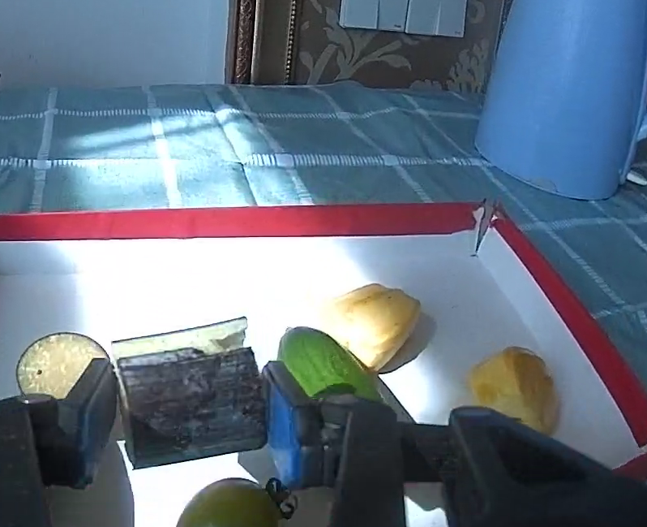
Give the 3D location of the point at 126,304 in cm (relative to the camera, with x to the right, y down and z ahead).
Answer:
(-9.4, 2.1, 27.9)

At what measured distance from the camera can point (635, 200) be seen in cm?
52.5

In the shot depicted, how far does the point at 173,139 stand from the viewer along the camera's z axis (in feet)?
1.53

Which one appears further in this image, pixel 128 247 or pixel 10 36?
pixel 10 36

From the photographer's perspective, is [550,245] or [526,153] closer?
[550,245]

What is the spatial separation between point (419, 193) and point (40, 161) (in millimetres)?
278

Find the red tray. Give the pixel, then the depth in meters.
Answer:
(575,314), 0.290 meters

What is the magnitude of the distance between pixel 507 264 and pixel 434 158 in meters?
0.19

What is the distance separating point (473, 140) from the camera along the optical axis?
57.1 centimetres

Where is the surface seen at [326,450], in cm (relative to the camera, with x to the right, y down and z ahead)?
(0.1, 3.3, 10.3)

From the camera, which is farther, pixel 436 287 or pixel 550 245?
pixel 550 245

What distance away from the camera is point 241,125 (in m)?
0.50

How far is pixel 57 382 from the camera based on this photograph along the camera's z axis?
0.19 metres

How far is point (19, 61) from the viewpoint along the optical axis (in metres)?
0.60

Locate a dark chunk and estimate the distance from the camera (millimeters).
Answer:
(193,407), 132 millimeters

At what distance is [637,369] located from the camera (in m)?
0.31

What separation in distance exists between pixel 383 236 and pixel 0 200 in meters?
0.24

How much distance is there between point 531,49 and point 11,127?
1.458 feet

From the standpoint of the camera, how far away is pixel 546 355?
0.30 m
